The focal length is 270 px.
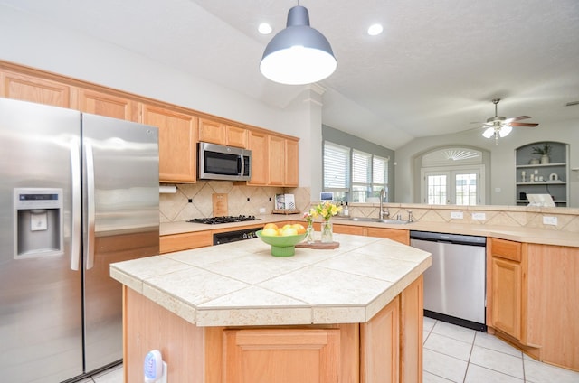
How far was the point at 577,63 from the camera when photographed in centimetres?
348

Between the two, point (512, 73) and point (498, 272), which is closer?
point (498, 272)

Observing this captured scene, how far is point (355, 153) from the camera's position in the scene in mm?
6266

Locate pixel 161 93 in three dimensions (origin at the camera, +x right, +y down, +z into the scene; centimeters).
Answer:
(-138, -106, 296)

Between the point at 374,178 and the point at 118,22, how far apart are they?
610 centimetres

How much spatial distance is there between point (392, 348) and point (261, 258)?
675 millimetres

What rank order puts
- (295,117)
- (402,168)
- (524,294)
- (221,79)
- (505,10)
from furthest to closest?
(402,168) → (295,117) → (221,79) → (505,10) → (524,294)

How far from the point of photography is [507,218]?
9.11 ft

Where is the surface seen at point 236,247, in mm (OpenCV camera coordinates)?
(-314, 335, 1620)

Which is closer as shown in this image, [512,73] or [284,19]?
[284,19]

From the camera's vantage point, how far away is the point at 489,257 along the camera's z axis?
7.76 feet

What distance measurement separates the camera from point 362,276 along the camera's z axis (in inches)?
41.5

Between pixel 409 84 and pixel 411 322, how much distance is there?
384 centimetres

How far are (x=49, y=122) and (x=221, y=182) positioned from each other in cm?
201

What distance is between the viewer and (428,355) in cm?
211

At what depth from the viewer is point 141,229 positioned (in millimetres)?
2061

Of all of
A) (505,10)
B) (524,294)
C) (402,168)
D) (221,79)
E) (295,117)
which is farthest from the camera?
(402,168)

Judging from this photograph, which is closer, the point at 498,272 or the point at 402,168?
the point at 498,272

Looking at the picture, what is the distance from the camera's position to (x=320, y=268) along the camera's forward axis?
45.9 inches

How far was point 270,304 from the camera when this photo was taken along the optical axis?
0.80 metres

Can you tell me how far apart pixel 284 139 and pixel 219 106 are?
1009 millimetres

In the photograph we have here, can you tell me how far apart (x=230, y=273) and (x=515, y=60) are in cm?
429

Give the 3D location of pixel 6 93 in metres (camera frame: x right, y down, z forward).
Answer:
(-1.82, -0.63, 1.76)
